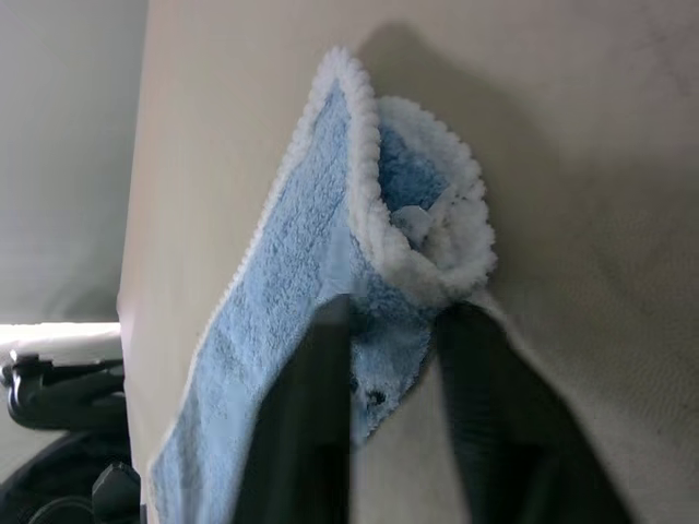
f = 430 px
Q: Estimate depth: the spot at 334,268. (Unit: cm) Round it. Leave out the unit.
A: 12
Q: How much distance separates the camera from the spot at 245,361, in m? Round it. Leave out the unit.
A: 0.19
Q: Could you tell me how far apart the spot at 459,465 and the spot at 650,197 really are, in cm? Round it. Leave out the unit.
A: 6
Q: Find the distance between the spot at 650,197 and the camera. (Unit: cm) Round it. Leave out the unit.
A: 8
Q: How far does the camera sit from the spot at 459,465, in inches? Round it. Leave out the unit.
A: 3
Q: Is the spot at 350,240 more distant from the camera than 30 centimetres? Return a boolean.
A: False
